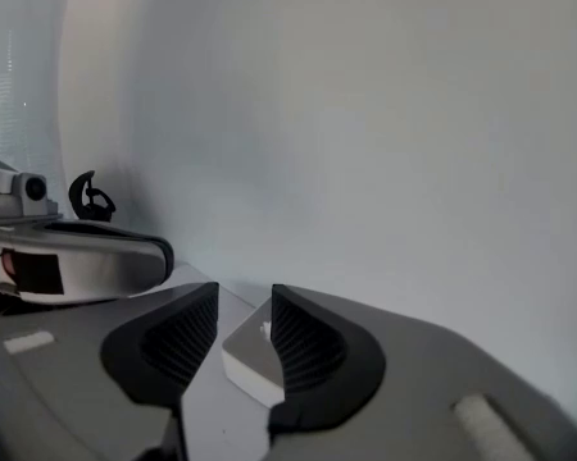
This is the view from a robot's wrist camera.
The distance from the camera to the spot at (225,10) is 178 mm.
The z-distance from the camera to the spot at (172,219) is 505 mm.
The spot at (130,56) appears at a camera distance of 368 mm.
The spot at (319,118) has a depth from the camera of 202 mm.
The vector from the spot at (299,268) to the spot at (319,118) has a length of 213 mm.
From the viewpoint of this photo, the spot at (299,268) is 306 mm away.
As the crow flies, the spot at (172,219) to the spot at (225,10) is 531 mm.
